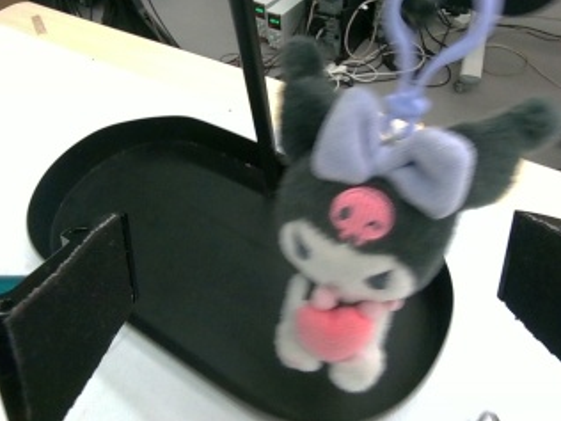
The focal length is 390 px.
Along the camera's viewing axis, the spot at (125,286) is 8.7 cm out.
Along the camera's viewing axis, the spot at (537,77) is 142.1 cm out.
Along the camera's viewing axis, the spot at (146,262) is 27.0 cm out.
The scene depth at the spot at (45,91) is 40.5 cm.
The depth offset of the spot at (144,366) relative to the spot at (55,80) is -18.7 cm.
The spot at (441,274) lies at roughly 23.0 cm from the camera.
